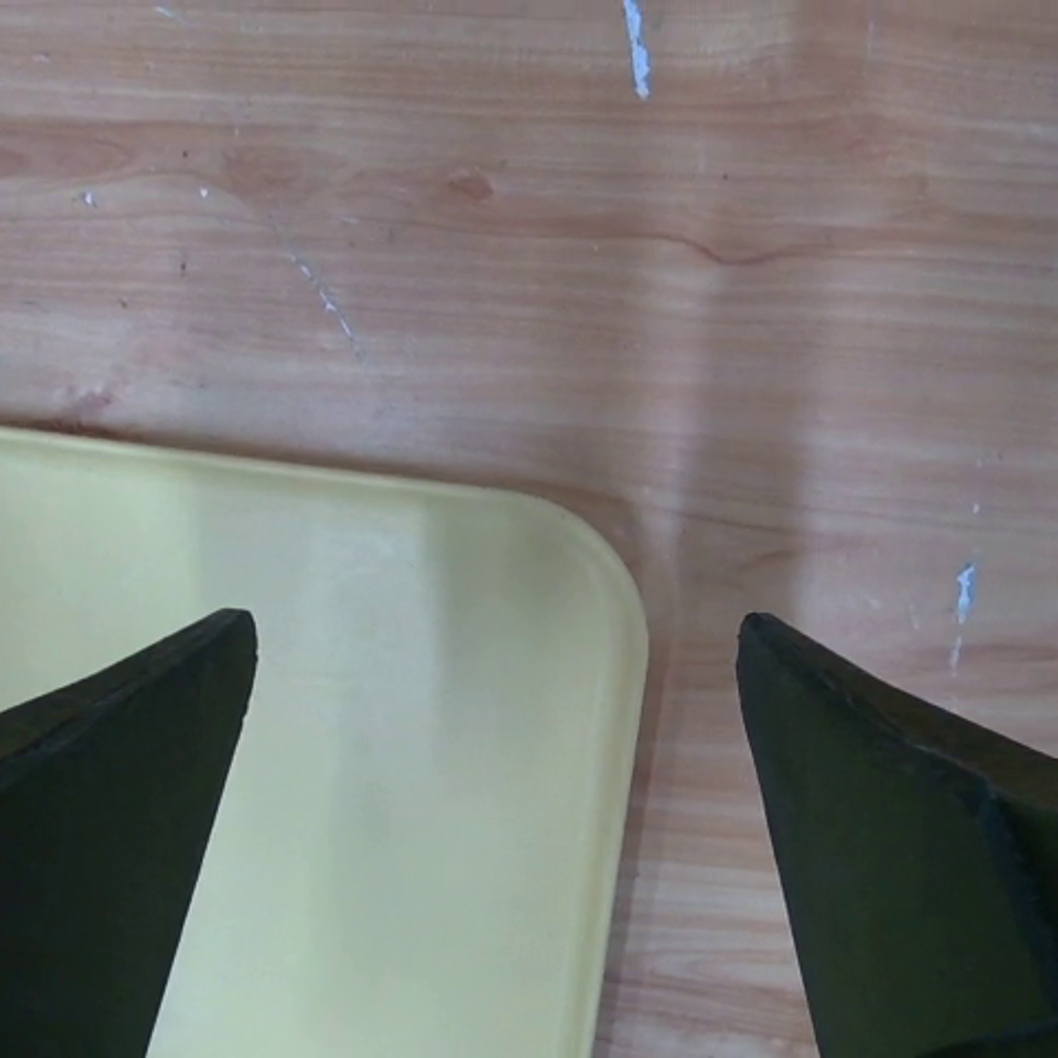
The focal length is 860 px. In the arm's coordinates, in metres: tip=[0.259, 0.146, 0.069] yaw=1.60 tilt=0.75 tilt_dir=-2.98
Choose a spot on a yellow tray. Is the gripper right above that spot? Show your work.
Yellow tray: pixel (406, 887)
Spot straight below the gripper: (528, 579)
Offset right in the picture: about -0.032 m
Offset up in the picture: about -0.081 m
Picture right, in the arm's axes = (cos(yaw), sin(yaw)) = (cos(1.60), sin(1.60)) = (-0.029, 1.000)
Picture up, in the arm's axes = (-sin(yaw), cos(yaw)) = (-1.000, -0.029)
Move = offset right * picture right + offset up * picture up = -0.032 * (-0.029, 1.000) + (-0.081) * (-1.000, -0.029) = (0.082, -0.030) m
Goal = tip + move = (0.259, 0.146) + (0.082, -0.030) = (0.341, 0.116) m
Distance to move = sqrt(0.082^2 + (-0.030)^2) = 0.087 m
Lined up (within 0.02 m)? 0.087 >= 0.02, so no
